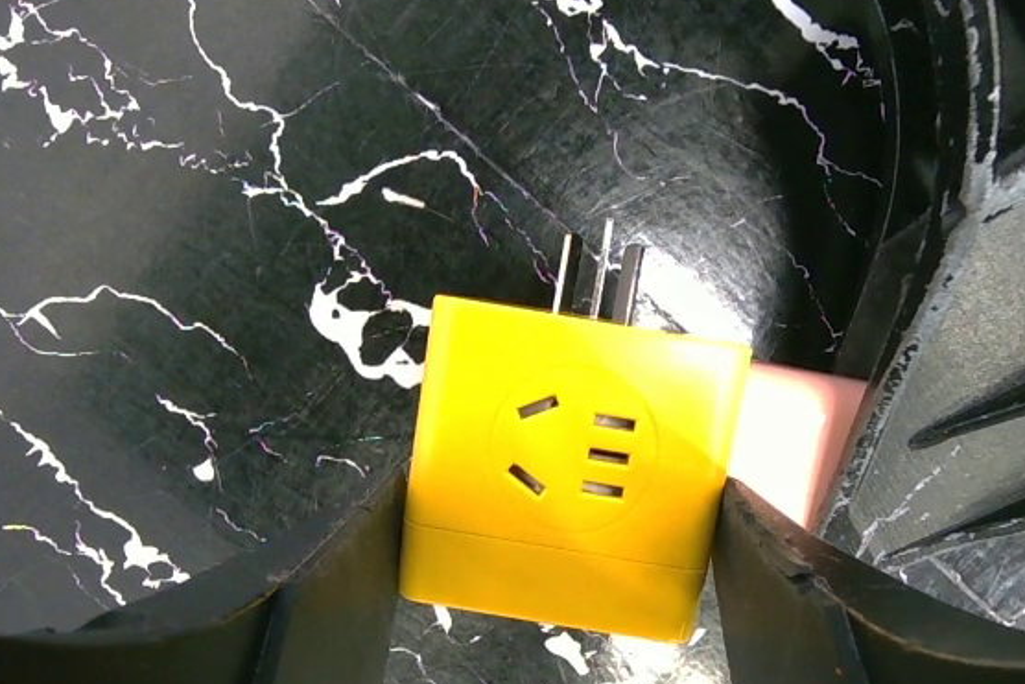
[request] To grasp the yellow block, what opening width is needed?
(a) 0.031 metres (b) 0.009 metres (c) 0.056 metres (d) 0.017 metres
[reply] (c)
